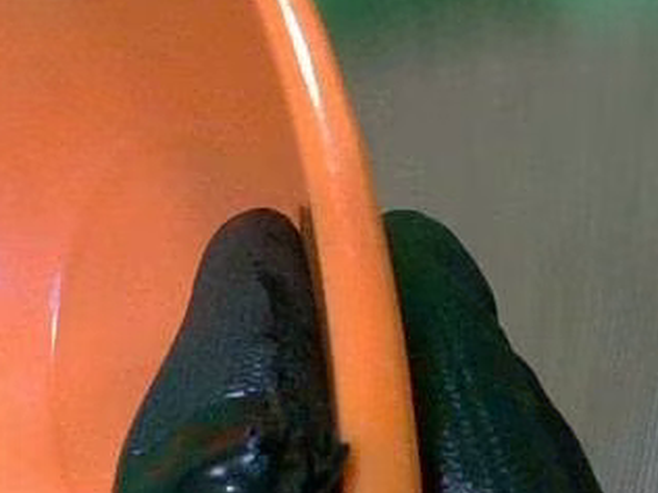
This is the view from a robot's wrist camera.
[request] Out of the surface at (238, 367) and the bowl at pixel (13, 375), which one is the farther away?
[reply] the bowl at pixel (13, 375)
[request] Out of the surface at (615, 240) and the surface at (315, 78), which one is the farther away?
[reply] the surface at (615, 240)
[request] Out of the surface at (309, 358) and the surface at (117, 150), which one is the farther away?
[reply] the surface at (117, 150)
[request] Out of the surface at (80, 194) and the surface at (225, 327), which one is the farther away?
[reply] the surface at (80, 194)
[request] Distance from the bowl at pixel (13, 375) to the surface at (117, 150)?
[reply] 0.06 m
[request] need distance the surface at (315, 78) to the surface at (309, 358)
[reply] 0.02 m
